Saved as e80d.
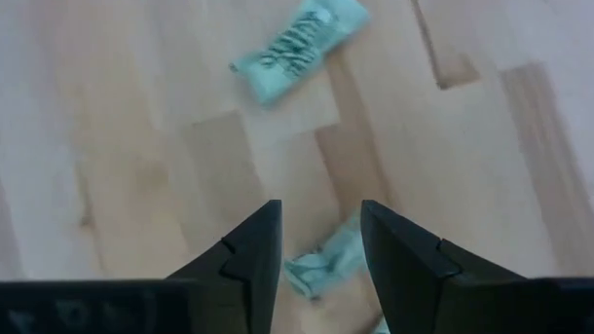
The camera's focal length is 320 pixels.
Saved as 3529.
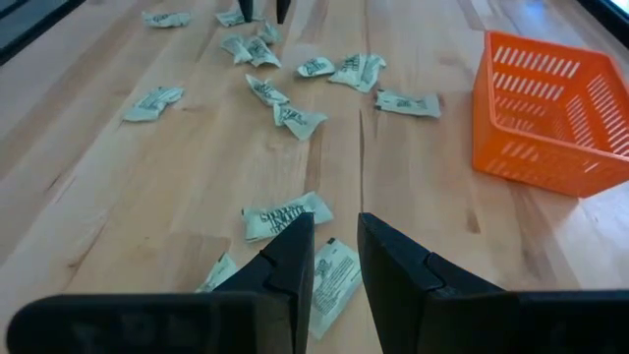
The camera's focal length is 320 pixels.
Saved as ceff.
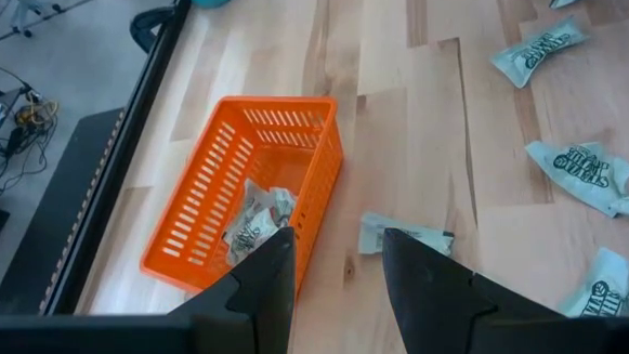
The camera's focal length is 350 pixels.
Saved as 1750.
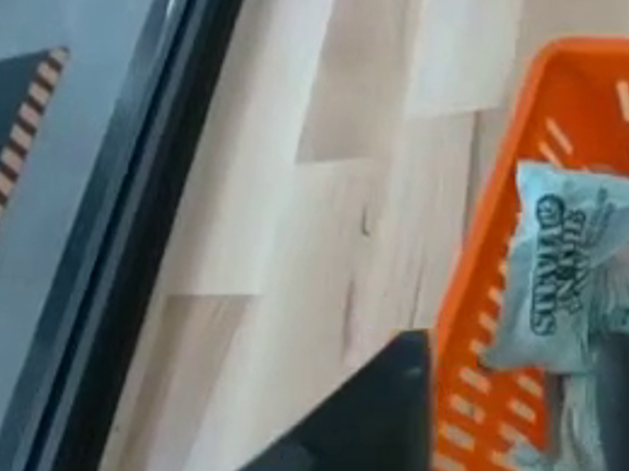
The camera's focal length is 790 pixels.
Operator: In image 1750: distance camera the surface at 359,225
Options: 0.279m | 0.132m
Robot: 0.279m
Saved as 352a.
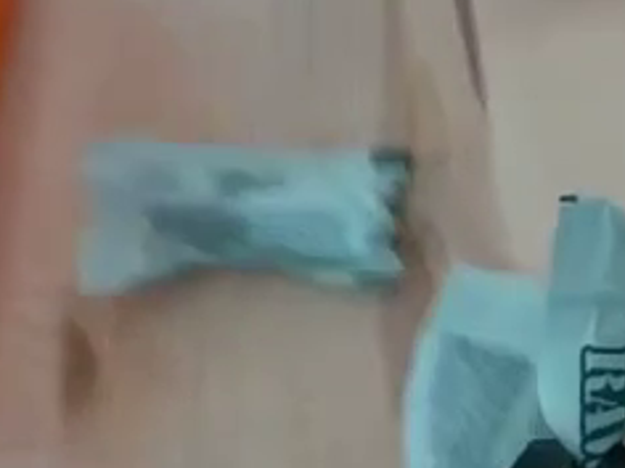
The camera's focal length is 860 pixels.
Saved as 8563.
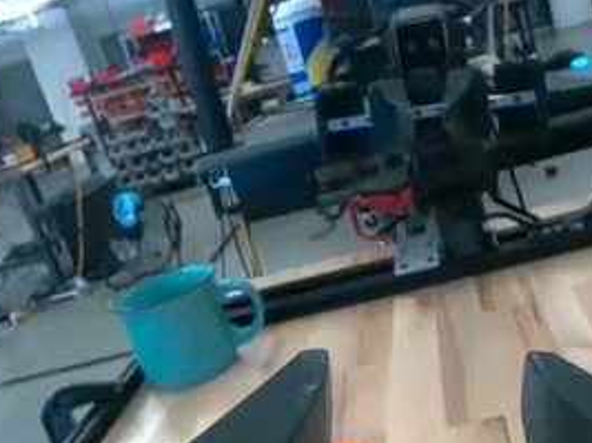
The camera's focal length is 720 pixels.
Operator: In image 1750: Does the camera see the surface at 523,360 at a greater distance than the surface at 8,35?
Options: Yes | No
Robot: No
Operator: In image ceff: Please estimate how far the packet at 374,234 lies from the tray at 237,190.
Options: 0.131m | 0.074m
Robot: 0.131m
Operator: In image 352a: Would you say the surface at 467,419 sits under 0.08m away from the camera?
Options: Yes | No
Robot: No
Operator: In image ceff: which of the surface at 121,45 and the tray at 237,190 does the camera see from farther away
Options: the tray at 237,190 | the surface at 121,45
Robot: the surface at 121,45
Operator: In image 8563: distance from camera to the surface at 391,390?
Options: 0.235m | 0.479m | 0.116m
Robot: 0.479m
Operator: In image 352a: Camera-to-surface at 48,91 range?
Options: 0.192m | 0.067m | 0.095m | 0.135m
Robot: 0.192m
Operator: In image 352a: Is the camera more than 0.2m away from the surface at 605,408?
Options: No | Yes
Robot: No
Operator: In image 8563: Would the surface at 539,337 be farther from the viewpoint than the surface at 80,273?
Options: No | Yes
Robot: No
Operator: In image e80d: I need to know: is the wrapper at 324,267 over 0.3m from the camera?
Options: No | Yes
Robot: No
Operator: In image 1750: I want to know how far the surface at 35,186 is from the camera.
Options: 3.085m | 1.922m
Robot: 1.922m
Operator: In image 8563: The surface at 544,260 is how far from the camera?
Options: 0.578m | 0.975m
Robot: 0.578m
